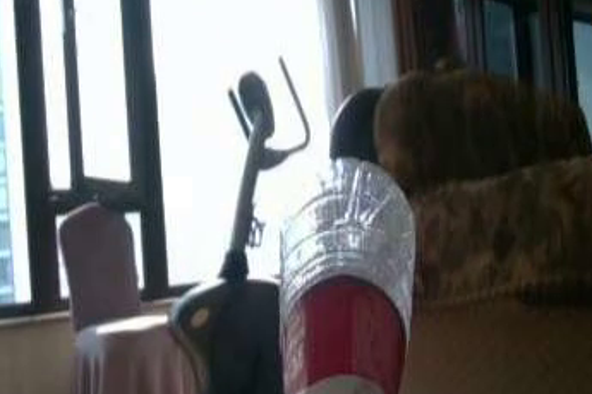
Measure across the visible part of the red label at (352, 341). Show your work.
True span ~ 4.3 cm
Endpoints: (286, 331), (404, 350)
Apparent span = sqrt((404 - 286)**2 + (350 - 331)**2) = 120 px
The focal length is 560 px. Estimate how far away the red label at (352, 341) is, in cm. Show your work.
Distance = focal length * true span / apparent span = 560 * 4.3 / 120 = 20.1 cm
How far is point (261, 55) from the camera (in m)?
3.728
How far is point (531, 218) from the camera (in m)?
1.063
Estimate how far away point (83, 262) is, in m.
2.832
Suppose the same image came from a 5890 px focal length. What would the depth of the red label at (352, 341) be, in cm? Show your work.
Distance = focal length * true span / apparent span = 5890 * 4.3 / 120 = 211.1 cm
